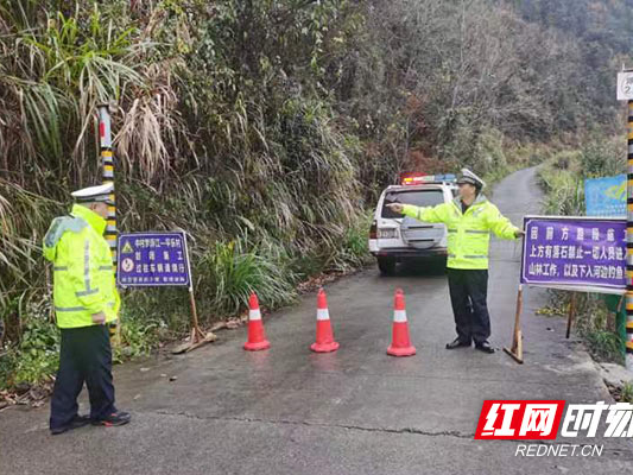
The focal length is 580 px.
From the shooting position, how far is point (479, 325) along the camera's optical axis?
591 cm

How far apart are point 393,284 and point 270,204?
259 centimetres

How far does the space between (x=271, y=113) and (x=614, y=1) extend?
71.8 m

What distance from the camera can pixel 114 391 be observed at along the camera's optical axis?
4.78 metres

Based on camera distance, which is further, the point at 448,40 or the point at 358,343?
the point at 448,40

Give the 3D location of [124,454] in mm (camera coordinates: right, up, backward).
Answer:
(-1310, -1476, -3915)

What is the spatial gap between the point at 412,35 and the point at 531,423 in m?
16.8

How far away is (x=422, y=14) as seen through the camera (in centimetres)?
1883

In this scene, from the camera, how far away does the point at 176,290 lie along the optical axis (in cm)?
724

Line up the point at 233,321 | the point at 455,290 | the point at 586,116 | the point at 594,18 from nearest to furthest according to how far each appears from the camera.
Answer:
the point at 455,290 < the point at 233,321 < the point at 586,116 < the point at 594,18

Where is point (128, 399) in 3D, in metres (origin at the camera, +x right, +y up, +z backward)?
(-1.62, -1.40, -4.97)

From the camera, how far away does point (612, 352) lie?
6.30 metres

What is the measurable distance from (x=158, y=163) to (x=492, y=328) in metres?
4.56

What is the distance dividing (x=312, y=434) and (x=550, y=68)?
43.5 metres

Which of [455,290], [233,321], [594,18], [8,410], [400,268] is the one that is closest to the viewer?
[8,410]

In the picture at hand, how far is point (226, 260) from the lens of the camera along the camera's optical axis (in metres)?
7.57

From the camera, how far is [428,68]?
19.5m

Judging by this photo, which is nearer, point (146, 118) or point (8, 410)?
point (8, 410)

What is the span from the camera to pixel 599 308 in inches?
285

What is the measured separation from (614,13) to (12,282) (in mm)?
74113

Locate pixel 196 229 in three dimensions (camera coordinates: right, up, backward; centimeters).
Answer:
(-169, 11, -809)

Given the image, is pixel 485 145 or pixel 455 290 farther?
pixel 485 145

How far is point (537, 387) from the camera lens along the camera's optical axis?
4803 mm
